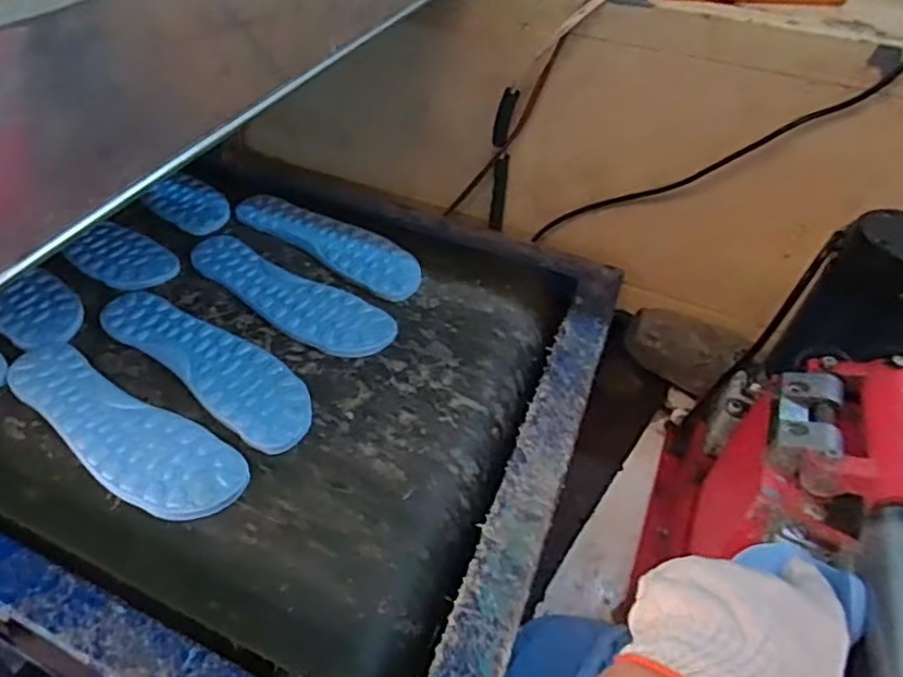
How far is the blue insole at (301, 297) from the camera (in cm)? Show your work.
Endpoints: (191, 253), (386, 347)
Real size ~ 23.1 cm
Size in the image = sqrt((386 - 191)**2 + (347 - 253)**2) = 216 px
Focal length ~ 660 px
Depth = focal length * real size / size in the image = 660 * 23.1 / 216 = 70.6 cm
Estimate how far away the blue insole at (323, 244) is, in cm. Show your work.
Endpoints: (249, 197), (419, 288)
Real size ~ 22.5 cm
Size in the image = sqrt((419 - 249)**2 + (288 - 197)**2) = 193 px
Depth = focal length * real size / size in the image = 660 * 22.5 / 193 = 76.9 cm
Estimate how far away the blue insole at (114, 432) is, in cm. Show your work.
Endpoints: (9, 366), (232, 504)
Real size ~ 22.1 cm
Size in the image = sqrt((232 - 9)**2 + (504 - 366)**2) = 262 px
Depth = focal length * real size / size in the image = 660 * 22.1 / 262 = 55.7 cm
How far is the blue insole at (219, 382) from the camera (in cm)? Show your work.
Endpoints: (122, 294), (304, 437)
Real size ~ 21.9 cm
Size in the image = sqrt((304 - 122)**2 + (437 - 294)**2) = 231 px
Depth = focal length * real size / size in the image = 660 * 21.9 / 231 = 62.6 cm
